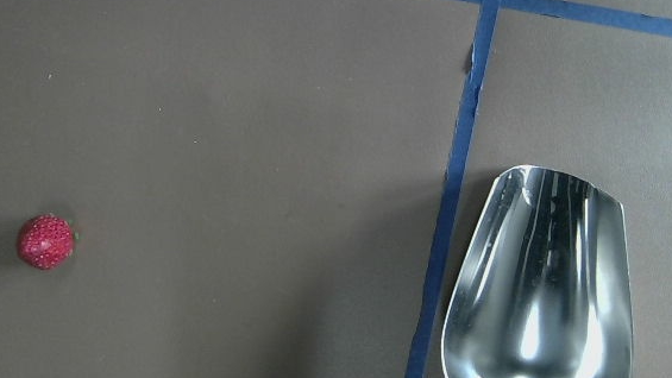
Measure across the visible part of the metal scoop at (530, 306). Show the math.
True span ~ 9.4 cm
Endpoints: (450, 306), (629, 306)
Span in the image = 629 - 450 = 179 px
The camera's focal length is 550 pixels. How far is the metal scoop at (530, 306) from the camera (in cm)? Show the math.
Depth = focal length * true span / span in the image = 550 * 9.4 / 179 = 28.9 cm
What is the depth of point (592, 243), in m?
0.30
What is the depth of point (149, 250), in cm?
33.7
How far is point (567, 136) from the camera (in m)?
0.32
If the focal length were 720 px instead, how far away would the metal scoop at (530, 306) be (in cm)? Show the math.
Depth = focal length * true span / span in the image = 720 * 9.4 / 179 = 37.8 cm
